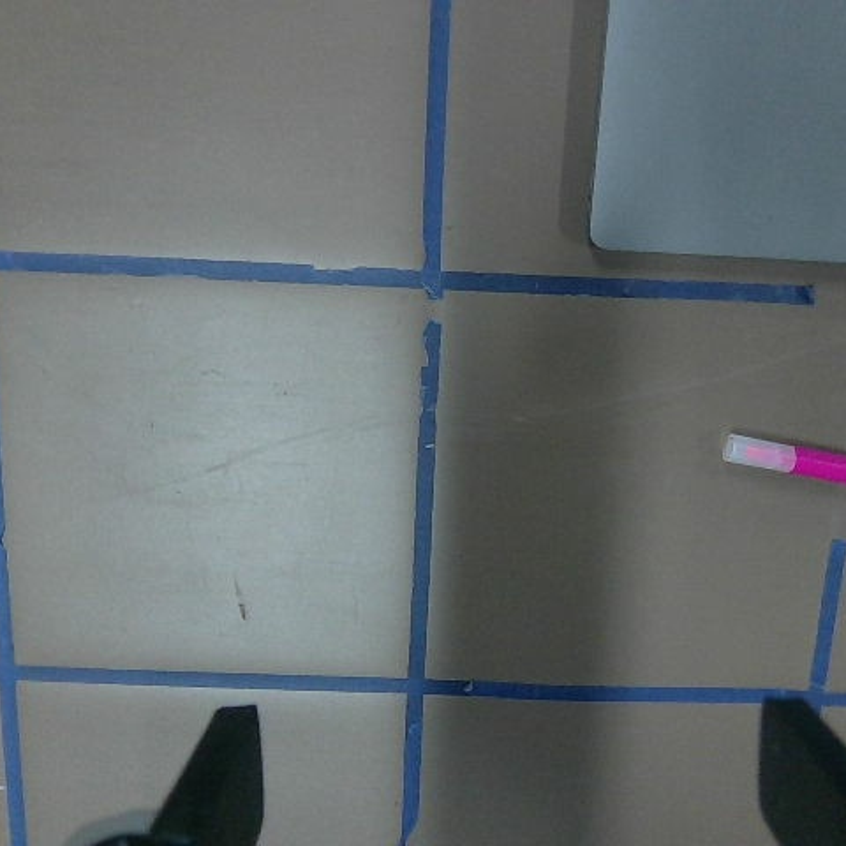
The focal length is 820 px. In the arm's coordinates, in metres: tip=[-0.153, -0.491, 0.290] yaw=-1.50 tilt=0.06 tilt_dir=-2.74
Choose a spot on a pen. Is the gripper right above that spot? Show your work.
Pen: pixel (811, 462)
Where the gripper would land: (456, 437)
Error right in the image: about 0.194 m
Error up in the image: about -0.018 m
Image right, in the arm's axes = (cos(yaw), sin(yaw)) = (cos(-1.50), sin(-1.50)) = (0.071, -0.997)
Image up, in the arm's axes = (-sin(yaw), cos(yaw)) = (0.997, 0.071)
Move = error right * image right + error up * image up = 0.194 * (0.071, -0.997) + (-0.018) * (0.997, 0.071) = (-0.004, -0.195) m
Goal = tip + move = (-0.153, -0.491) + (-0.004, -0.195) = (-0.157, -0.686) m
Distance to move = sqrt((-0.004)^2 + (-0.195)^2) = 0.195 m
Lined up (within 0.02 m)? 0.195 >= 0.02, so no
